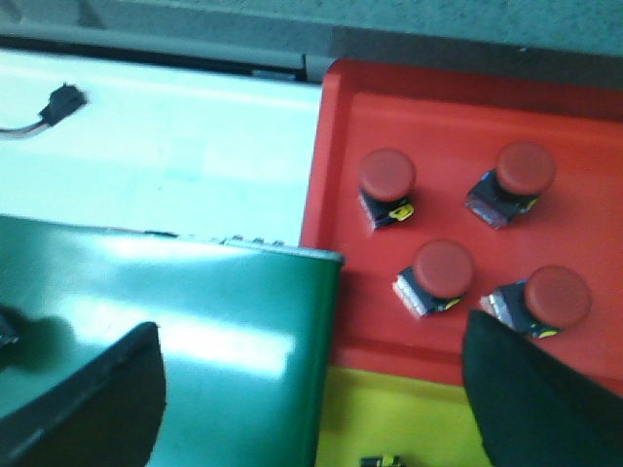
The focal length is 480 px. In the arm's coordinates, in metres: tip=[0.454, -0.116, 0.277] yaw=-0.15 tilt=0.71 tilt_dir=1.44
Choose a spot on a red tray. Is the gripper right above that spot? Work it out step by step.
Red tray: at (451, 121)
Going straight down, the gripper lands at: (324, 381)
Error right in the picture ~ 0.114 m
Error up in the picture ~ 0.213 m
Picture right, in the arm's axes = (cos(yaw), sin(yaw)) = (cos(-0.15), sin(-0.15)) = (0.989, -0.149)
Picture up, in the arm's axes = (-sin(yaw), cos(yaw)) = (0.149, 0.989)
Move = error right * picture right + error up * picture up = 0.114 * (0.989, -0.149) + 0.213 * (0.149, 0.989) = (0.144, 0.194) m
Target = tip + move = (0.454, -0.116) + (0.144, 0.194) = (0.598, 0.078) m
Length of the move = sqrt(0.144**2 + 0.194**2) = 0.242 m
Lined up (within 0.02 m)? 0.242 >= 0.02, so no
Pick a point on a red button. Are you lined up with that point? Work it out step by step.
Red button: at (442, 265)
Going straight down, the gripper lands at: (324, 381)
Error right in the picture ~ 0.076 m
Error up in the picture ~ 0.067 m
Picture right, in the arm's axes = (cos(yaw), sin(yaw)) = (cos(-0.15), sin(-0.15)) = (0.989, -0.149)
Picture up, in the arm's axes = (-sin(yaw), cos(yaw)) = (0.149, 0.989)
Move = error right * picture right + error up * picture up = 0.076 * (0.989, -0.149) + 0.067 * (0.149, 0.989) = (0.085, 0.055) m
Target = tip + move = (0.454, -0.116) + (0.085, 0.055) = (0.539, -0.061) m
Length of the move = sqrt(0.085**2 + 0.055**2) = 0.101 m
Lined up (within 0.02 m)? 0.101 >= 0.02, so no
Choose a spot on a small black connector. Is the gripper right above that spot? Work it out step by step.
Small black connector: at (68, 99)
Going straight down, the gripper lands at: (324, 381)
Error right in the picture ~ -0.218 m
Error up in the picture ~ 0.239 m
Picture right, in the arm's axes = (cos(yaw), sin(yaw)) = (cos(-0.15), sin(-0.15)) = (0.989, -0.149)
Picture up, in the arm's axes = (-sin(yaw), cos(yaw)) = (0.149, 0.989)
Move = error right * picture right + error up * picture up = -0.218 * (0.989, -0.149) + 0.239 * (0.149, 0.989) = (-0.180, 0.269) m
Target = tip + move = (0.454, -0.116) + (-0.180, 0.269) = (0.274, 0.153) m
Length of the move = sqrt((-0.180)**2 + 0.269**2) = 0.324 m
Lined up (within 0.02 m)? 0.324 >= 0.02, so no
